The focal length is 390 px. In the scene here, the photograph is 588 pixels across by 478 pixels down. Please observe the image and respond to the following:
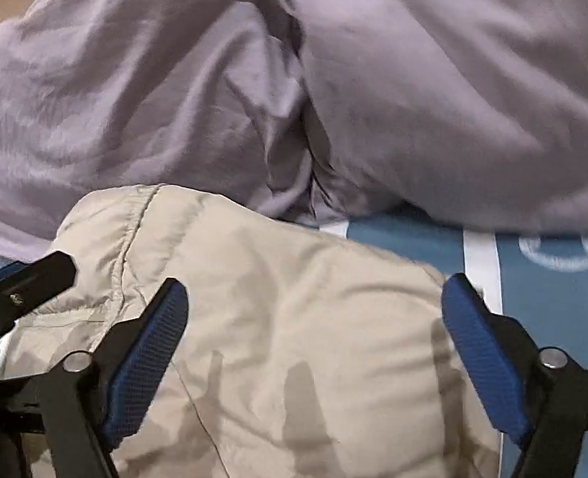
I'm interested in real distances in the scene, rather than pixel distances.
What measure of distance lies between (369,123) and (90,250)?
0.678ft

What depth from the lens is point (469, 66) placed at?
0.664ft

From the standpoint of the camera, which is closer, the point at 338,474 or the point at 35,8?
the point at 338,474

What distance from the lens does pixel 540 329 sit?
9.20 inches

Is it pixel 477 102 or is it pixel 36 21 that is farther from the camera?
pixel 36 21

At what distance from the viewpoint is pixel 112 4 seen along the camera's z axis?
0.25 meters

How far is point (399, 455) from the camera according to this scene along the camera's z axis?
5.07 inches

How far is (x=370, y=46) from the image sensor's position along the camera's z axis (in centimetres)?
22.3

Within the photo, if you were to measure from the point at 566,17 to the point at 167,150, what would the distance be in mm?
325

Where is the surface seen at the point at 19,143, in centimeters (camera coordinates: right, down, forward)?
(-32.2, -9.6, 35.9)

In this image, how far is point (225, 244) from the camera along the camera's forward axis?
198 millimetres

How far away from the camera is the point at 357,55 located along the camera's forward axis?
229 millimetres

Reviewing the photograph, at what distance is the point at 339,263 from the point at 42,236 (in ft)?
1.53

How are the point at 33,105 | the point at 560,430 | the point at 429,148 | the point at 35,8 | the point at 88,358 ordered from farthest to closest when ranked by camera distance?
the point at 33,105
the point at 35,8
the point at 429,148
the point at 88,358
the point at 560,430

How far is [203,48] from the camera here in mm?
296

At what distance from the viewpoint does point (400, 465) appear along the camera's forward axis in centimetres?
12.8

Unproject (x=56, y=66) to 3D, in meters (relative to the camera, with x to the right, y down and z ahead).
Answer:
(-0.233, -0.154, 0.295)

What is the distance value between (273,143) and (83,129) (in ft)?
0.61

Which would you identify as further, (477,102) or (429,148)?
(429,148)

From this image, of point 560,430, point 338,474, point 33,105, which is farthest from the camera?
point 33,105

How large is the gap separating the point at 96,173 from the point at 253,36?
200 millimetres

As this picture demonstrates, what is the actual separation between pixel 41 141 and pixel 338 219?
32.5 cm

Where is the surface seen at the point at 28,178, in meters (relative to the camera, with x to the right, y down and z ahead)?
(-0.319, -0.058, 0.381)
